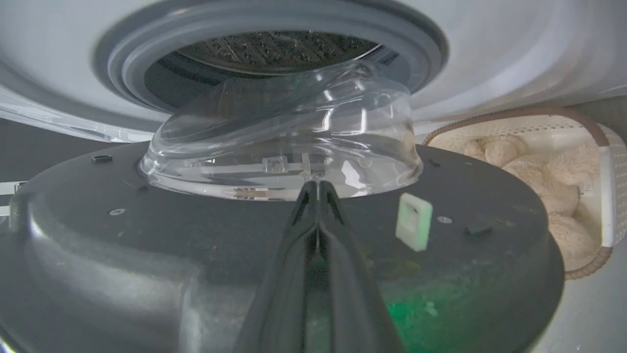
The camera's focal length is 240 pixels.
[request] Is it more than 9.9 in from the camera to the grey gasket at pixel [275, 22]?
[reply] nope
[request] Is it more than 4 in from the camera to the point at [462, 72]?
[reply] yep
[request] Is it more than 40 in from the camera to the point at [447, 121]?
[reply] nope
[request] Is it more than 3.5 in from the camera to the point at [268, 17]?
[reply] yep
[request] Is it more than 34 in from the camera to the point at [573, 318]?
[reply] nope
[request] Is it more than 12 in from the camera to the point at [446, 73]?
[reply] nope
